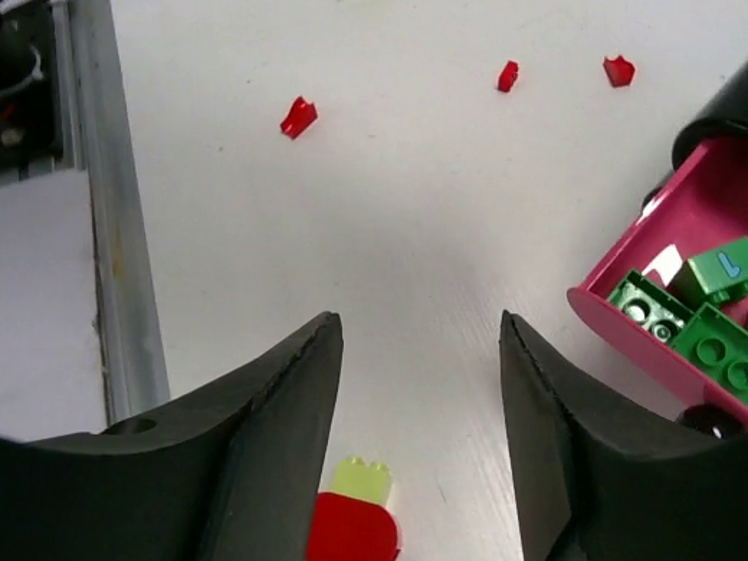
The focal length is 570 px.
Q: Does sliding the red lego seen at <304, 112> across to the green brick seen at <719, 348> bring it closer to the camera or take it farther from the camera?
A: closer
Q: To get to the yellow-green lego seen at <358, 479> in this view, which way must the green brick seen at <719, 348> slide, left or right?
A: left
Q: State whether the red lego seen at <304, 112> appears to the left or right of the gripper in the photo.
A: left
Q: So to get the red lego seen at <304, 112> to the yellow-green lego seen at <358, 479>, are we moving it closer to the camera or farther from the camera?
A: closer
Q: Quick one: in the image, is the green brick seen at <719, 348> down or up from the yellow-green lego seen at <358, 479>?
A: up
